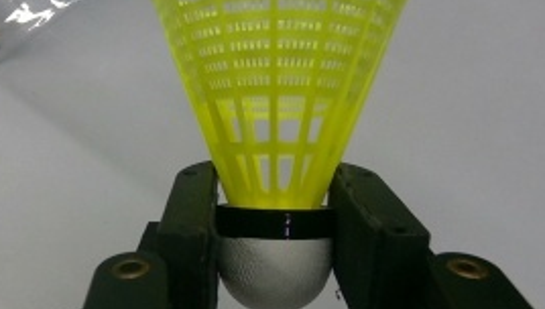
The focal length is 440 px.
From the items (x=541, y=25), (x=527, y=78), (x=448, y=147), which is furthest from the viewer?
(x=541, y=25)

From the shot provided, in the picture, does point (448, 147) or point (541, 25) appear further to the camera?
point (541, 25)

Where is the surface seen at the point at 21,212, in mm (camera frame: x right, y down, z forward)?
(-123, 28, 207)

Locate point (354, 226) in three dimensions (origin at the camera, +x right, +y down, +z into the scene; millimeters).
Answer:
(15, 14, 83)

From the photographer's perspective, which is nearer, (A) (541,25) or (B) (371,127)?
(B) (371,127)

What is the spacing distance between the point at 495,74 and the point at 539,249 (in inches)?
4.50

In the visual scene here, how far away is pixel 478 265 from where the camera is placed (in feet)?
0.242

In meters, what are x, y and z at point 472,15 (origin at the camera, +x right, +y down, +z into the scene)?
(0.136, -0.095, 0.318)

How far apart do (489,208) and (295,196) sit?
19.2 cm

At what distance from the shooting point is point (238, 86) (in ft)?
0.269

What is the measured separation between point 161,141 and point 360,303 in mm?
179

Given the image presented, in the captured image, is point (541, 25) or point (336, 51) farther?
point (541, 25)

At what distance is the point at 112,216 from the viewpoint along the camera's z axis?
21.2 centimetres

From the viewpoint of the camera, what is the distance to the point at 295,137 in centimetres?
8.5

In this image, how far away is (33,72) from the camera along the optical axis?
0.248 metres

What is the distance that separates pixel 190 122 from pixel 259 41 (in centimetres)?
17.3

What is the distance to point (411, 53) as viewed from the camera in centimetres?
29.3

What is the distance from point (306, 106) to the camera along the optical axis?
0.083 meters

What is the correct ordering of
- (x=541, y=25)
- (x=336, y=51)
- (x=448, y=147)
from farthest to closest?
(x=541, y=25), (x=448, y=147), (x=336, y=51)

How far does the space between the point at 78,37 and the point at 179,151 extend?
103 mm

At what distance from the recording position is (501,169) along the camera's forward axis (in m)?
0.257

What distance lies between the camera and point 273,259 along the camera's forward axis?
86 mm
